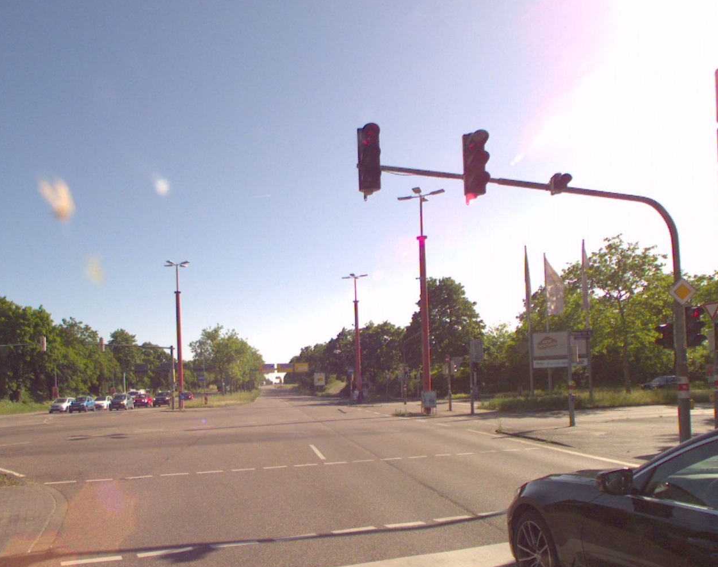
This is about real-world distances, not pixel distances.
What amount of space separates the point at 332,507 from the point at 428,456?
6022 millimetres

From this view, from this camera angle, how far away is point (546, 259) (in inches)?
1615

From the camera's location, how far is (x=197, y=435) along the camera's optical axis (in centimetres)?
1769

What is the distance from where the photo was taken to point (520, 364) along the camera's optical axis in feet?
233

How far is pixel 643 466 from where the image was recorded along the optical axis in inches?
130

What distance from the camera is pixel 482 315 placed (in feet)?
231

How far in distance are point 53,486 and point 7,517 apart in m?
2.56

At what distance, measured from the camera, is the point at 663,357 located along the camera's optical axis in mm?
70327

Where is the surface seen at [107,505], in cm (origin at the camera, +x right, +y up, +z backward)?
(-345, -297, -676)

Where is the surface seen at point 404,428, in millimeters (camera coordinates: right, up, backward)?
(1586, -5221, -20277)

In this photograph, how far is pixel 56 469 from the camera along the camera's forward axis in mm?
9989

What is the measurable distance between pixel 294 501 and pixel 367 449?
21.7 feet

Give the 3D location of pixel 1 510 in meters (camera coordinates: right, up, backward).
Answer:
(-4.73, -2.91, -6.23)

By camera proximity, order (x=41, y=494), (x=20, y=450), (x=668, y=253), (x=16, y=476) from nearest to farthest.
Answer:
(x=41, y=494), (x=16, y=476), (x=20, y=450), (x=668, y=253)

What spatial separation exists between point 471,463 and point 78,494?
7.70m

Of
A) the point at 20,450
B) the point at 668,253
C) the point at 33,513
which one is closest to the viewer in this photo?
the point at 33,513

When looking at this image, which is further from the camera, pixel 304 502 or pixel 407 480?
pixel 407 480

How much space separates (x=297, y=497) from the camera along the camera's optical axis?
7581 millimetres

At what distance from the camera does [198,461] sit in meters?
11.4

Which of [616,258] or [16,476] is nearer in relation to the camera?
[16,476]

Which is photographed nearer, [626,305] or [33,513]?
[33,513]

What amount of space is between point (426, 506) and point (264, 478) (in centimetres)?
321

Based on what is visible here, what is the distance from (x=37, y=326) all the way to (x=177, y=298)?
25.3 metres
